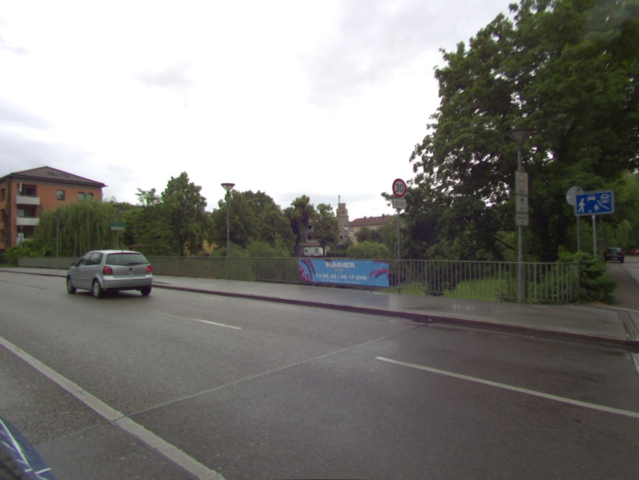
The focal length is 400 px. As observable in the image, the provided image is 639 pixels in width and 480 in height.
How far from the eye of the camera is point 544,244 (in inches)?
793

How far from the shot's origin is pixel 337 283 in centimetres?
1382

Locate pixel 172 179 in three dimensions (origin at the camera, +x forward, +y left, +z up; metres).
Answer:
(62.02, 22.70, 9.15)

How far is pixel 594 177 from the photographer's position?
46.5 ft

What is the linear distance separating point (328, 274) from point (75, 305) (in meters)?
7.65

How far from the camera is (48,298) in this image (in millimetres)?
12703

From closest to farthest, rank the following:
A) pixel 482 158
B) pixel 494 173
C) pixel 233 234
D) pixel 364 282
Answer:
pixel 364 282 → pixel 482 158 → pixel 494 173 → pixel 233 234

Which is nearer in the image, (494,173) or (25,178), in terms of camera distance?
(494,173)

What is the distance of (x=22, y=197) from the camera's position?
176ft

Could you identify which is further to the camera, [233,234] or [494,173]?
[233,234]

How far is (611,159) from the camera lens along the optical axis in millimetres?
17721

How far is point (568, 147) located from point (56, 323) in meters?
22.7

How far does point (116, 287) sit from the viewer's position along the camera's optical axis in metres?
11.3

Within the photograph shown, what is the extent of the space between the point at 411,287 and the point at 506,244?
12985 millimetres

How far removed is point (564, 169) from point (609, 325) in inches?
423

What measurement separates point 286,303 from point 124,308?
14.5 ft

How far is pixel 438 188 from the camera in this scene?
2054cm

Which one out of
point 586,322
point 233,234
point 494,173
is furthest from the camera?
point 233,234

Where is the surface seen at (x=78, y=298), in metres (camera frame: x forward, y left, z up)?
(12.45, 7.44, -1.76)

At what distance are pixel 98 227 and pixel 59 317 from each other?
42524mm

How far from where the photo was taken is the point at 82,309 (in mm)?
9983

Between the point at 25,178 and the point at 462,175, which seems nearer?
the point at 462,175

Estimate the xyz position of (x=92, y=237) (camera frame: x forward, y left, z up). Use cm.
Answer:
(4657, 2619, 33)
